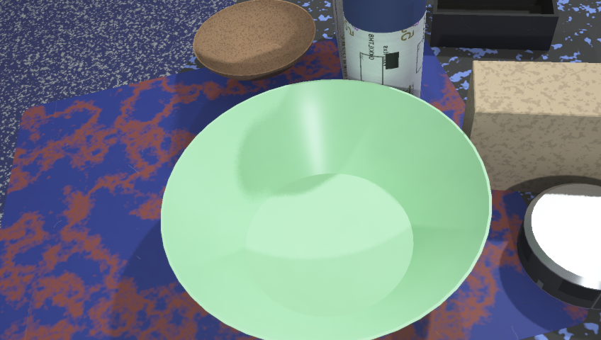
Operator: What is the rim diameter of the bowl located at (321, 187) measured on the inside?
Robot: 22 cm.
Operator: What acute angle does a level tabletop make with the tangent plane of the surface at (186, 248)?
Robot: 56°.
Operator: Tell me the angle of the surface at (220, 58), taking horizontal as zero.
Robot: 39°.
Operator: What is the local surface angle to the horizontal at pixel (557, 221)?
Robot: 0°.
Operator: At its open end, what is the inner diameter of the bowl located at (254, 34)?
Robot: 12 cm.
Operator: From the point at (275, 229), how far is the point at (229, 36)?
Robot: 25 cm.
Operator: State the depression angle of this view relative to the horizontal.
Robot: 50°.
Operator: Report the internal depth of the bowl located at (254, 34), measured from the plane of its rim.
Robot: 3 cm.
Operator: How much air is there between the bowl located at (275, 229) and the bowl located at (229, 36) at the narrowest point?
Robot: 7 cm.
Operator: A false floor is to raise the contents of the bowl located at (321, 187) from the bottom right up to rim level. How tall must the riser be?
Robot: 6 cm.
